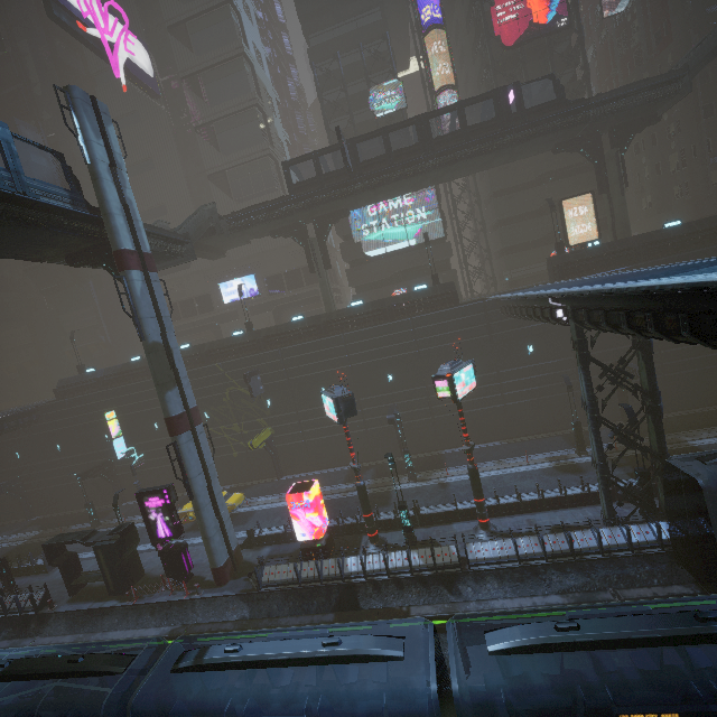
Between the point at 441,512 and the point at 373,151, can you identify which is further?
the point at 373,151

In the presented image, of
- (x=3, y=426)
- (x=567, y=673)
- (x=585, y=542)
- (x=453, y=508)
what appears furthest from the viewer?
(x=3, y=426)

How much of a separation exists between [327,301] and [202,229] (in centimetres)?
1210

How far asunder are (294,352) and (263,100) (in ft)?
121

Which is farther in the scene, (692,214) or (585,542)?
(692,214)

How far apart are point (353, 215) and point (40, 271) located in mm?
43495

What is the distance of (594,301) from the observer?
42.1 ft

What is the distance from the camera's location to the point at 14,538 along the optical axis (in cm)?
3512

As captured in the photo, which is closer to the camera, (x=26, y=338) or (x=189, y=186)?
(x=189, y=186)

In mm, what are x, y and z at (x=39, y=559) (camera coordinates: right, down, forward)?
(-26061, 16442, 29312)

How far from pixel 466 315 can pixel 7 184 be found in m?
27.9

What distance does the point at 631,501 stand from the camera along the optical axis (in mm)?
16906

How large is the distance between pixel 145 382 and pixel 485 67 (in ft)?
154

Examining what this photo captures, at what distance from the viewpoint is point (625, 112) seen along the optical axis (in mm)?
27000

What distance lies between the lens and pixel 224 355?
1342 inches

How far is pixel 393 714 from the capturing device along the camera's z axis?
900 centimetres

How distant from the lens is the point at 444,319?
2981 cm

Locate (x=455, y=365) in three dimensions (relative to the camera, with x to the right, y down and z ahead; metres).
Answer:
(4.94, 0.37, 18.28)

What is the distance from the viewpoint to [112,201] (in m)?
18.3

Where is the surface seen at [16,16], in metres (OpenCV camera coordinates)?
(-45.29, -45.29, 47.44)

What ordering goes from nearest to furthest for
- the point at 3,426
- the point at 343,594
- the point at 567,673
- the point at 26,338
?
the point at 567,673, the point at 343,594, the point at 3,426, the point at 26,338

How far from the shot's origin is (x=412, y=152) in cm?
2888

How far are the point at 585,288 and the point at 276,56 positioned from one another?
3069 inches
